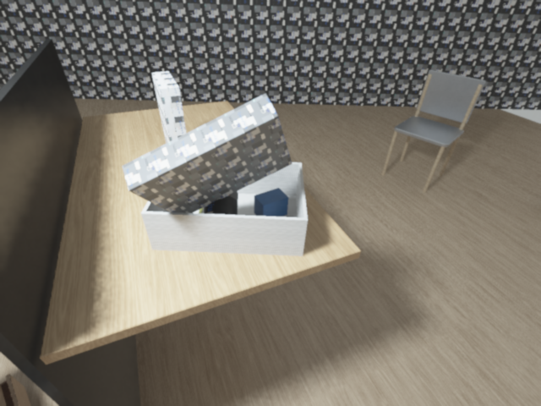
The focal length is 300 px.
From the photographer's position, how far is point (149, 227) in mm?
701

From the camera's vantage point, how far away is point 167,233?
711mm

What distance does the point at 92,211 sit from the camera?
85.7 cm

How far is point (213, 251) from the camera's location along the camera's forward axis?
74.4cm

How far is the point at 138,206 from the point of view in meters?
0.88

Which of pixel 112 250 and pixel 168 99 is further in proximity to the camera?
pixel 168 99

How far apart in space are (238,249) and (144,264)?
0.748 feet

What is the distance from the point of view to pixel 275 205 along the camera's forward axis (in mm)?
818

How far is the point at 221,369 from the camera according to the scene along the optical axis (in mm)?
1352

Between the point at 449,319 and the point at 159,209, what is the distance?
1.61m

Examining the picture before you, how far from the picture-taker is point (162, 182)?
0.57m

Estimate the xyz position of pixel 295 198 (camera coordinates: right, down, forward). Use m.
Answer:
(0.079, -0.015, 0.933)

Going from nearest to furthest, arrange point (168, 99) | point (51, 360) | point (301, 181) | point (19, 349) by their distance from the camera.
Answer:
point (19, 349)
point (51, 360)
point (301, 181)
point (168, 99)

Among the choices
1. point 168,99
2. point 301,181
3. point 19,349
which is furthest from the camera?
point 168,99

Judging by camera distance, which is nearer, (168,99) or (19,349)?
(19,349)

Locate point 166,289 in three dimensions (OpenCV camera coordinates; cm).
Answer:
(-23.0, 19.2, 65.5)

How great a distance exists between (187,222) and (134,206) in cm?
28.9

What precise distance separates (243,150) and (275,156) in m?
0.10

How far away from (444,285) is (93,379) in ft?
5.88

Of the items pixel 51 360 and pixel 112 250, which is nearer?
pixel 51 360

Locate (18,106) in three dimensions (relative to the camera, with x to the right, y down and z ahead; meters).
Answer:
(-0.617, -0.237, 0.722)

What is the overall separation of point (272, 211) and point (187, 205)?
239 mm

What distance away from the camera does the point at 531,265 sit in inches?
75.11
